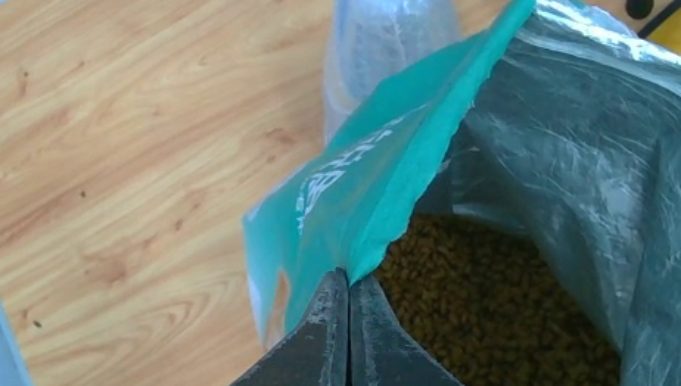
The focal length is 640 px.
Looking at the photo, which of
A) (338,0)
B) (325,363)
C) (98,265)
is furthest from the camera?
(98,265)

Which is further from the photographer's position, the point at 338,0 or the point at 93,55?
the point at 93,55

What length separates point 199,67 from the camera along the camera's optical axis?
0.554 meters

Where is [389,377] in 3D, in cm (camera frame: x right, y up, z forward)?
(0.7, -2.5, 8.7)

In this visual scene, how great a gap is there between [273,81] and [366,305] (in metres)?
0.440

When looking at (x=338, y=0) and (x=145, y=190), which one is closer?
(x=338, y=0)

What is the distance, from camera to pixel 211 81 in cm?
55.0

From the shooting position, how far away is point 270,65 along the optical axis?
54.3cm

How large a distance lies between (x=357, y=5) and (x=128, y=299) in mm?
340

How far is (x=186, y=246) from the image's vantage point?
1.759 ft

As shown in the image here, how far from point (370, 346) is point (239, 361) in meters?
0.442

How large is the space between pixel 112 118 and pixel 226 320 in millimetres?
203

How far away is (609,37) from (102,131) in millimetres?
483

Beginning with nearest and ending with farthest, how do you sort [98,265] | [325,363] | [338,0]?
[325,363]
[338,0]
[98,265]

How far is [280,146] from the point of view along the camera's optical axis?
53.2cm

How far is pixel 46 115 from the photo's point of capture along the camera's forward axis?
57.4cm

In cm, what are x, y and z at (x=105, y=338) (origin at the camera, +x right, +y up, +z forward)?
(-19.8, -12.3, 53.9)

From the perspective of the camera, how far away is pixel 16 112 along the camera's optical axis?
22.80 inches

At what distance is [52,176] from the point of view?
56.6cm

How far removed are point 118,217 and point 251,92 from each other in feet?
0.514

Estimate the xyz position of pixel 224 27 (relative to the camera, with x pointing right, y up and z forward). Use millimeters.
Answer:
(-99, 142, 554)

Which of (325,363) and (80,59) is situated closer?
(325,363)

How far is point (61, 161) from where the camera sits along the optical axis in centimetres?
56.6
